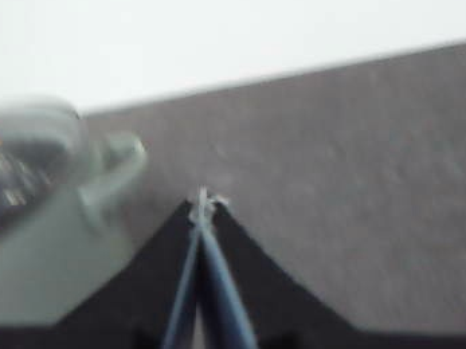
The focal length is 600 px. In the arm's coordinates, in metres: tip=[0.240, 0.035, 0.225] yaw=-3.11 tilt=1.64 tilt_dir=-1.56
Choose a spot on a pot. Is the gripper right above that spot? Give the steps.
Pot: pixel (36, 274)
Going straight down, the gripper lands: below the image
Error right in the image ≈ -0.113 m
Error up in the image ≈ 0.160 m
Image right, in the arm's axes = (cos(yaw), sin(yaw)) = (cos(-3.11), sin(-3.11)) = (-1.000, -0.032)
Image up, in the arm's axes = (-sin(yaw), cos(yaw)) = (0.032, -1.000)
Move = error right * image right + error up * image up = -0.113 * (-1.000, -0.032) + 0.160 * (0.032, -1.000) = (0.118, -0.156) m
Goal = tip + move = (0.240, 0.035) + (0.118, -0.156) = (0.358, -0.121) m
Length of the move = sqrt(0.118^2 + (-0.156)^2) = 0.196 m
Lined up (within 0.02 m)? 0.196 >= 0.02, so no
